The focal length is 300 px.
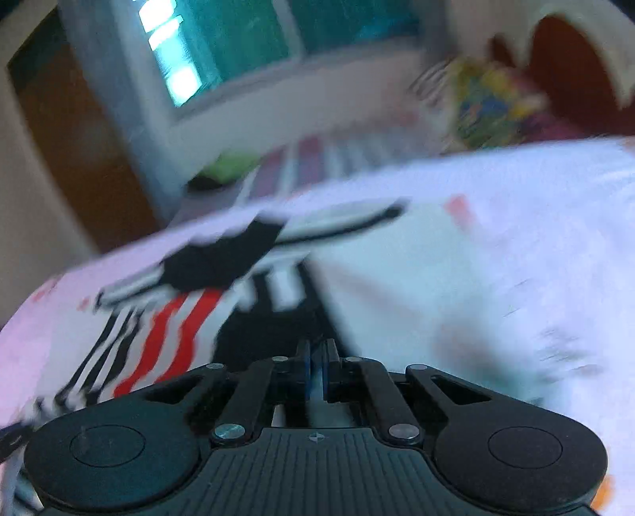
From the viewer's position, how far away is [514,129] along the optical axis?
874 millimetres

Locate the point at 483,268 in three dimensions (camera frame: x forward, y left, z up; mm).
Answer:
(224, -137, 6)

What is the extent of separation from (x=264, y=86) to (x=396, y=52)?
0.785 meters

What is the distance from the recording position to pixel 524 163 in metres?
0.327

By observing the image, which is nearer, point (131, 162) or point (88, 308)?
point (88, 308)

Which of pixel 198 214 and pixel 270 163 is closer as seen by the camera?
pixel 198 214

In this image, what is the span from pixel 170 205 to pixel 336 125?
1081mm

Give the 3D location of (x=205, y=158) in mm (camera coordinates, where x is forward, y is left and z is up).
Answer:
(1608, 698, 707)

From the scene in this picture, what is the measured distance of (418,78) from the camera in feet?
4.177

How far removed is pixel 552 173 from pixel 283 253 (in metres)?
0.370

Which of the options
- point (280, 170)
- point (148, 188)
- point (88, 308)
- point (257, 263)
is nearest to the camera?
point (257, 263)

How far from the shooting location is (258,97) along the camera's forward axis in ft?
4.744

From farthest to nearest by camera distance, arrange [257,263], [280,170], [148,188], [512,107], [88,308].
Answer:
[148,188]
[280,170]
[512,107]
[88,308]
[257,263]

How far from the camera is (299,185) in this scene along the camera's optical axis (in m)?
1.087

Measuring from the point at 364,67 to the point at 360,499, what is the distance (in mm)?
1808

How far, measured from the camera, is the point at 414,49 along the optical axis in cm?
127.7

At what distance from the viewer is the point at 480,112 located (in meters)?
0.927

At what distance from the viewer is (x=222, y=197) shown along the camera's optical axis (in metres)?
1.236

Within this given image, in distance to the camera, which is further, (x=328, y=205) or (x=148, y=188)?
(x=148, y=188)

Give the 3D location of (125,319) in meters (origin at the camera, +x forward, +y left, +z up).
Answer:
(0.315, 0.247, -0.056)

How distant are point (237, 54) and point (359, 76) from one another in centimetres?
71.8

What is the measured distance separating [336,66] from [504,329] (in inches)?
66.52

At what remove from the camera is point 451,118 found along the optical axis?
1.014 m
